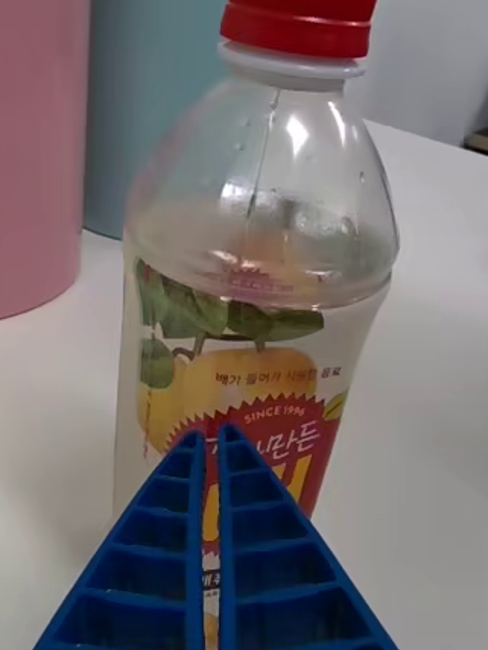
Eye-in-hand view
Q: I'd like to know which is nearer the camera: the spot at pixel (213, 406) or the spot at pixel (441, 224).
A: The spot at pixel (213, 406) is nearer the lens.
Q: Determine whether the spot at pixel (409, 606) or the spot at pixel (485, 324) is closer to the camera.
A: The nearer one is the spot at pixel (409, 606).
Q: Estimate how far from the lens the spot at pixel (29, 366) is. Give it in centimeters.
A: Roughly 31.4 cm.
